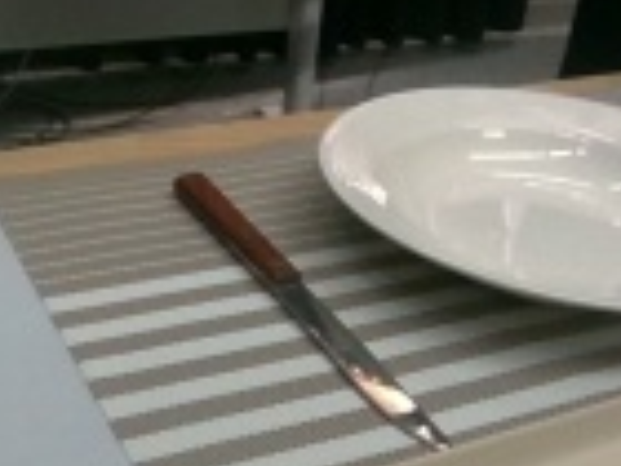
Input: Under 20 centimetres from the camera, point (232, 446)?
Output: Nope.
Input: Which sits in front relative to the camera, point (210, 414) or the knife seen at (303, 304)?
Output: Point (210, 414).
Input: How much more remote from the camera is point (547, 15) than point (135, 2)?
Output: 126.6 centimetres.
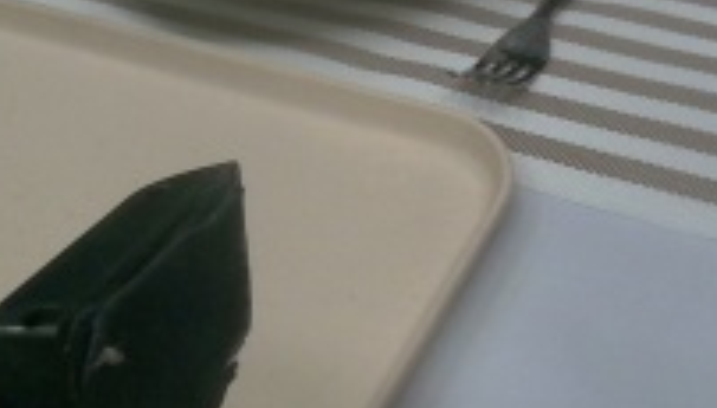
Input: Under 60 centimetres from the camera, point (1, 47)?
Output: Yep.
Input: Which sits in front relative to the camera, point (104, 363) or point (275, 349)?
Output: Point (104, 363).
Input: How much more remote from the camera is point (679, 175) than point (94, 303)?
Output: 16.4 centimetres.
